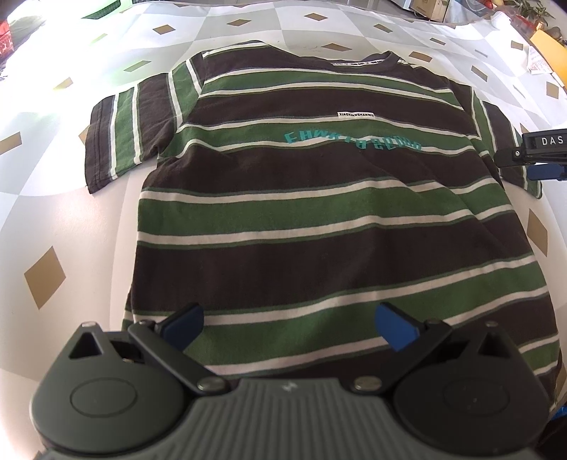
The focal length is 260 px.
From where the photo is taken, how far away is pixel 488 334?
0.242ft

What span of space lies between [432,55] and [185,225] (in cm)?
54.7

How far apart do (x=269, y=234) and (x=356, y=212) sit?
0.211 feet

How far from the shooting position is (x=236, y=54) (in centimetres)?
24.7

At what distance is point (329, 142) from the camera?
0.213 meters

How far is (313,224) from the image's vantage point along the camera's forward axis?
0.182 m

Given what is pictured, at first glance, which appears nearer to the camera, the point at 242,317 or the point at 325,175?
the point at 242,317

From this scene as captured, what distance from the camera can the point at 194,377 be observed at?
6.3 centimetres

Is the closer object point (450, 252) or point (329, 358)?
point (329, 358)

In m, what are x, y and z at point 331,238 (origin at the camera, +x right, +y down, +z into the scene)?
(0.029, -0.004, 0.178)

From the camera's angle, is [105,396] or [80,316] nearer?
[105,396]

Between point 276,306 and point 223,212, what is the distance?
7.5 centimetres

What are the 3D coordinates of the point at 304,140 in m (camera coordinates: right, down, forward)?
(0.013, -0.089, 0.214)

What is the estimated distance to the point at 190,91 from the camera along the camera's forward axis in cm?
24.2

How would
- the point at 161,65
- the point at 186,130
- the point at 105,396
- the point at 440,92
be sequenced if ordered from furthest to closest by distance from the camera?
the point at 161,65 > the point at 440,92 > the point at 186,130 > the point at 105,396

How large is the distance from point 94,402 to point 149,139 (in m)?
0.229

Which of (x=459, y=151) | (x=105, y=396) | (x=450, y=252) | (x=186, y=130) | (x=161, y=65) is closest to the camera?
(x=105, y=396)

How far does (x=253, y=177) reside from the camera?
193 mm

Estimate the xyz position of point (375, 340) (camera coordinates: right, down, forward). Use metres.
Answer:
(0.055, 0.060, 0.153)

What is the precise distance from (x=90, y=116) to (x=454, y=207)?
438 mm

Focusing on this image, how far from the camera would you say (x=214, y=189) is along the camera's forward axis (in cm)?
18.6

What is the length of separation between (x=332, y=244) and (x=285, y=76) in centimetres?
19.9

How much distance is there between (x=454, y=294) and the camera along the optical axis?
0.167m
